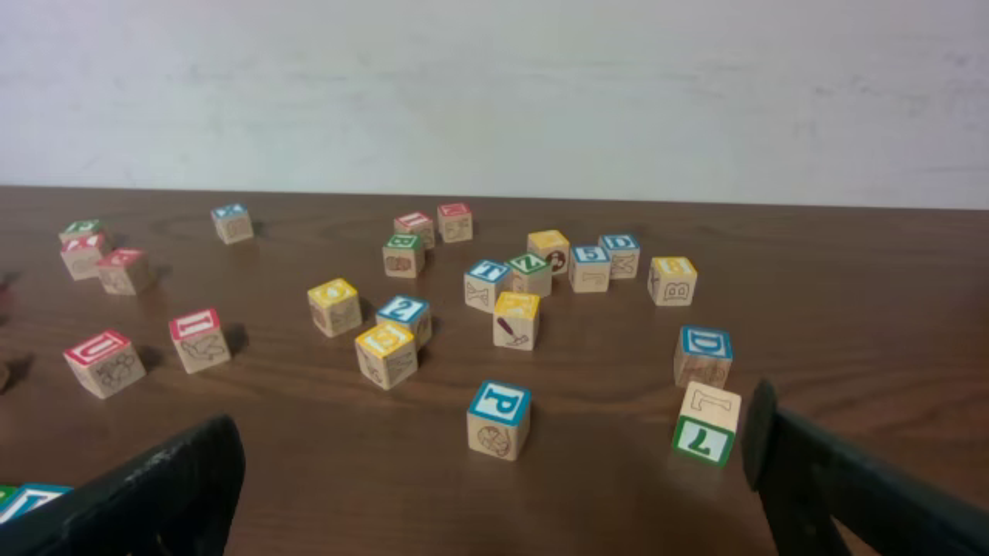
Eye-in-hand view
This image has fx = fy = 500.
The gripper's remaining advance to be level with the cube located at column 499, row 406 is 6.2 in.
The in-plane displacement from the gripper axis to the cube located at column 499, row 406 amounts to 0.2 in to the right and 4.6 in down.
